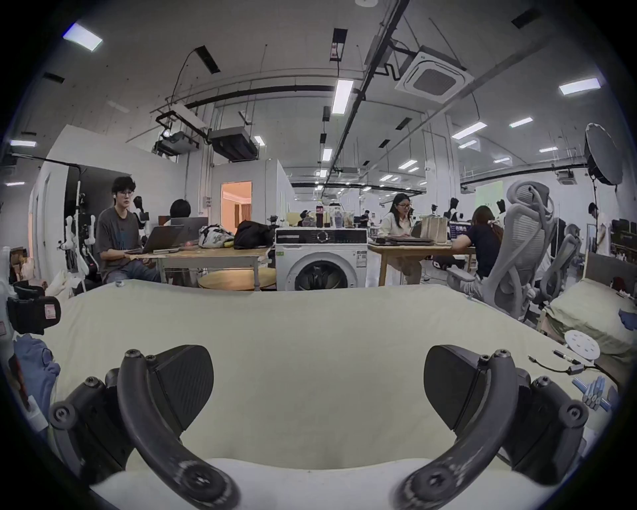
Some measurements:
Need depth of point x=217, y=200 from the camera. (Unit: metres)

Maybe 5.479 m.

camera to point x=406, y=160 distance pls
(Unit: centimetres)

I'd estimate 650.0 cm.

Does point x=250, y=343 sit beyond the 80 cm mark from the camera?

nope

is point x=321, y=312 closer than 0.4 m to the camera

nope

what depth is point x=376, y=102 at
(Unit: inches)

Maybe 180.6 in.

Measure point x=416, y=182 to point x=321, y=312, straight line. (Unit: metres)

Roughly 8.281 m in a straight line.

